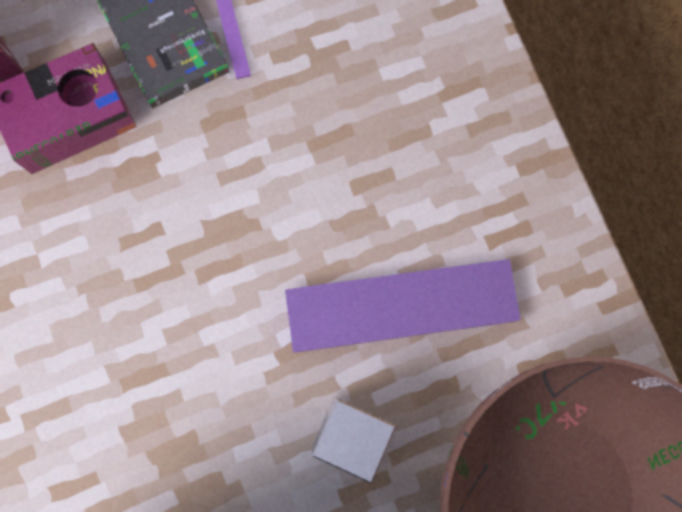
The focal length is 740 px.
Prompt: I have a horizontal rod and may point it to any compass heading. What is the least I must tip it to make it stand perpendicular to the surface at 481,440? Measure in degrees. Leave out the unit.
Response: 38

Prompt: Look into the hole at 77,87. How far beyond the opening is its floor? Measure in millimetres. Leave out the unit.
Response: 19

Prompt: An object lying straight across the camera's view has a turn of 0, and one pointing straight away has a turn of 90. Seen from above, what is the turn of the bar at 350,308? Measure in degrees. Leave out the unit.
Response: 8

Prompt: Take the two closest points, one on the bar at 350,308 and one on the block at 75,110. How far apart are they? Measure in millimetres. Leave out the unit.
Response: 132

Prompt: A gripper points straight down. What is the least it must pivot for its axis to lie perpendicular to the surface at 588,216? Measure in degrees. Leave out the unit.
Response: 0

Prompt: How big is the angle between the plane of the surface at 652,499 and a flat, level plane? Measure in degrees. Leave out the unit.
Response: 49

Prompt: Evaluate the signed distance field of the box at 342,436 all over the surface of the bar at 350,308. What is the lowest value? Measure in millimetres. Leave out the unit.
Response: 27

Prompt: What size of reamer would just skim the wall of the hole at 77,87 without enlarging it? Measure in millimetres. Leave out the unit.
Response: 22

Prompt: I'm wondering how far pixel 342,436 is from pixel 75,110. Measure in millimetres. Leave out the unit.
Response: 230

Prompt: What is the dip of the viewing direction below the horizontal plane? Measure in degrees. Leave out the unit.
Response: 80

